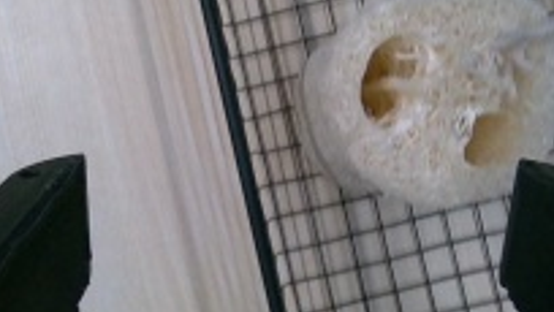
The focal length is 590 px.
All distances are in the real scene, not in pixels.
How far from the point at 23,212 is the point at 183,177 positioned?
15.9cm

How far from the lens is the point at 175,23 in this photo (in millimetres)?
235

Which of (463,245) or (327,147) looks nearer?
(327,147)

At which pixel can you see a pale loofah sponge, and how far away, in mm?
[435, 101], 158 mm

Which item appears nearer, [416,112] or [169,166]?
[416,112]

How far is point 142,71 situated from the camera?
0.234 m

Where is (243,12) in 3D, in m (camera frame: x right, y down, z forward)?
(-0.014, -0.058, 0.236)

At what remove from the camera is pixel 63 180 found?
8.7 centimetres

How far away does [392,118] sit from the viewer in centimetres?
16.1

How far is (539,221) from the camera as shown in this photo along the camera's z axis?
9.3 centimetres

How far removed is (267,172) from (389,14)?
0.318 ft

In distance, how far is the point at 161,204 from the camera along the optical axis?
0.235m

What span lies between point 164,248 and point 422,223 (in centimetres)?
10.3

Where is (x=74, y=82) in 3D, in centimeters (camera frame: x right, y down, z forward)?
(-8.2, -3.0, 23.3)

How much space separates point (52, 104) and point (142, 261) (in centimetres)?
7.3

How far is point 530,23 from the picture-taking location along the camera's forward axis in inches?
5.92

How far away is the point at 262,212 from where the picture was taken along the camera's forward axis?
0.513 feet
